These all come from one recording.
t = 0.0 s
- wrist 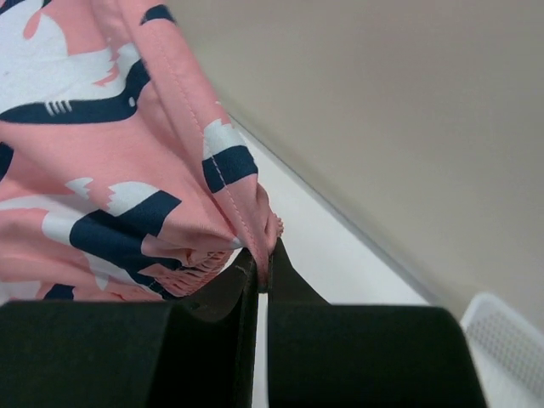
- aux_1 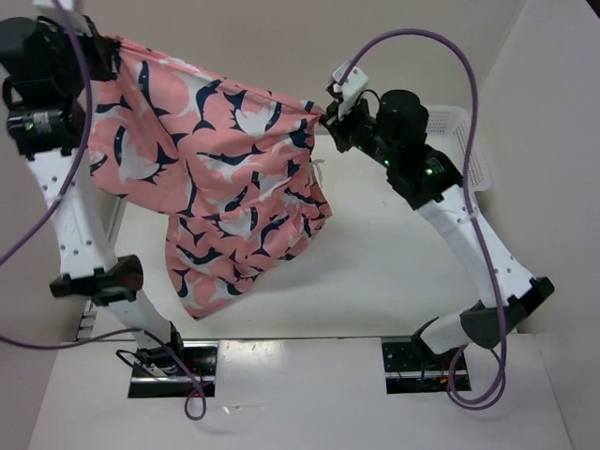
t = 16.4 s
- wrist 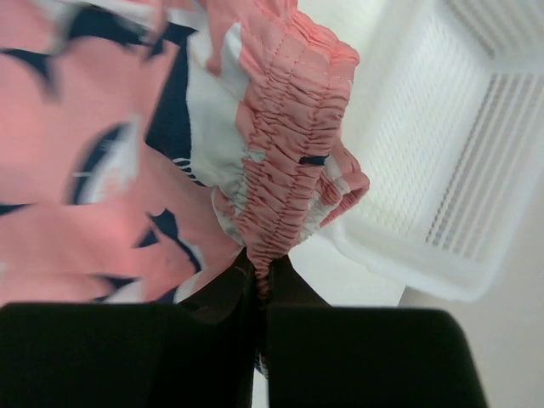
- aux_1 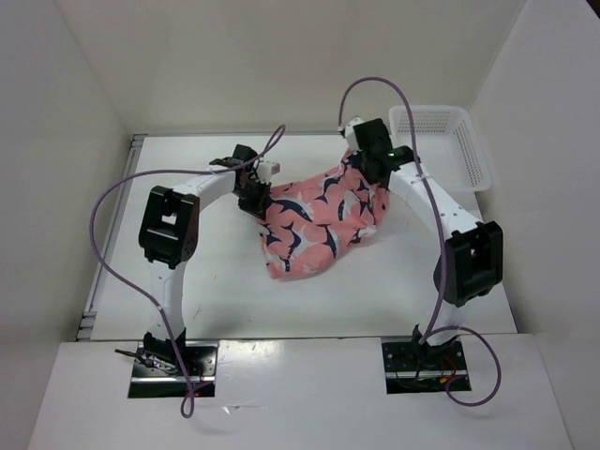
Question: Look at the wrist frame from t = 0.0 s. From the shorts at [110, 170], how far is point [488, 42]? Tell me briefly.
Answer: Approximately 0.435 m.

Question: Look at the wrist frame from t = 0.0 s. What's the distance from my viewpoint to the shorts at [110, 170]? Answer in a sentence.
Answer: I'd say 0.132 m.

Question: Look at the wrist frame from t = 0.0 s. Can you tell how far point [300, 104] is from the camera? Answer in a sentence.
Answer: Point [300, 104] sits about 0.638 m away.

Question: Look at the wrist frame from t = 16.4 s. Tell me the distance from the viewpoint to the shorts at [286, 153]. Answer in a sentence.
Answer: I'd estimate 0.107 m.

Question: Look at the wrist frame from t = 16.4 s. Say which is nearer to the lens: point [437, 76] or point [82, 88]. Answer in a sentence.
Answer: Point [82, 88] is closer.

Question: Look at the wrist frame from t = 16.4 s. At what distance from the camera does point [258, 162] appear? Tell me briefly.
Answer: Close to 0.111 m.

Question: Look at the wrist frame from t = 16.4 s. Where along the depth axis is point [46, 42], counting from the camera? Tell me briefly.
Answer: About 0.227 m.

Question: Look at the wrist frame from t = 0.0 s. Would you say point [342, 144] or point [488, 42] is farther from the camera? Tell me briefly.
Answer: Point [342, 144], by depth.

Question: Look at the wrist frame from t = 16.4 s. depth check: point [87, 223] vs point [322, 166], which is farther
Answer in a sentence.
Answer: The farther one is point [87, 223].

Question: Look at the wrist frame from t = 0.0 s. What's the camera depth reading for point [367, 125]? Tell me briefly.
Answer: Depth: 0.561 m.

